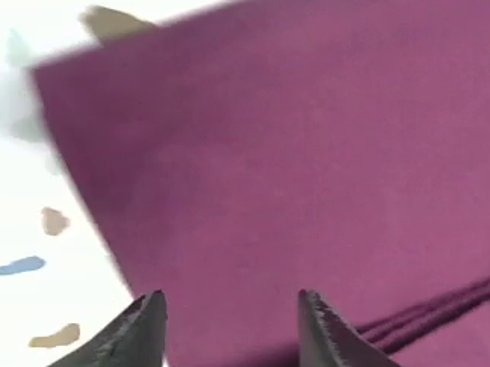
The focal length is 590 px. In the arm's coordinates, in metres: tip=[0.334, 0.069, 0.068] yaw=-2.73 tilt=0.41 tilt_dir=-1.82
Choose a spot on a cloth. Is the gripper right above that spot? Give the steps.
Cloth: at (451, 106)
Spot straight below the gripper: (195, 192)
Gap right in the image: about 0.090 m
Gap up in the image: about 0.022 m
Image right, in the arm's axes = (cos(yaw), sin(yaw)) = (cos(-2.73), sin(-2.73)) = (-0.916, -0.400)
Image up, in the arm's axes = (-sin(yaw), cos(yaw)) = (0.400, -0.916)
Move = gap right * image right + gap up * image up = 0.090 * (-0.916, -0.400) + 0.022 * (0.400, -0.916) = (-0.074, -0.056) m
Goal = tip + move = (0.334, 0.069) + (-0.074, -0.056) = (0.260, 0.013) m
Distance to move = sqrt((-0.074)^2 + (-0.056)^2) = 0.093 m
Lined up (within 0.02 m)? 0.093 >= 0.02, so no
